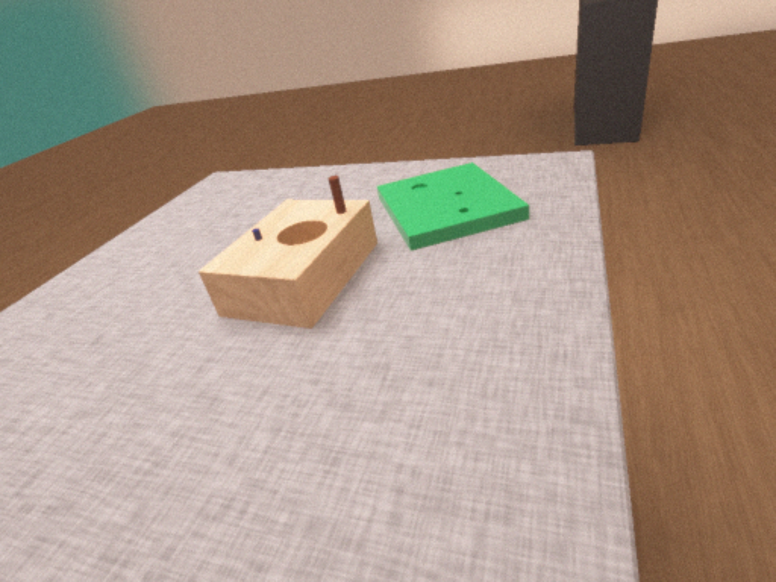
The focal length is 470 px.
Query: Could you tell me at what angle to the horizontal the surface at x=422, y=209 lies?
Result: 0 deg.
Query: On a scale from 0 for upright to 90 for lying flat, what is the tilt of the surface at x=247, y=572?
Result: 90 deg.
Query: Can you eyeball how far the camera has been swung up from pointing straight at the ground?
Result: 57 deg.
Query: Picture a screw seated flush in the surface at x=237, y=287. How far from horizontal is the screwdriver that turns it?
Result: 0 deg.
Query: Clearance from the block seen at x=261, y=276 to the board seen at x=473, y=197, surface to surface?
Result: 2.3 cm.
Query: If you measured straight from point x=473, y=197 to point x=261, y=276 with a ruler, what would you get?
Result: 21.6 cm.
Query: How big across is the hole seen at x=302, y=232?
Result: 4.1 cm.
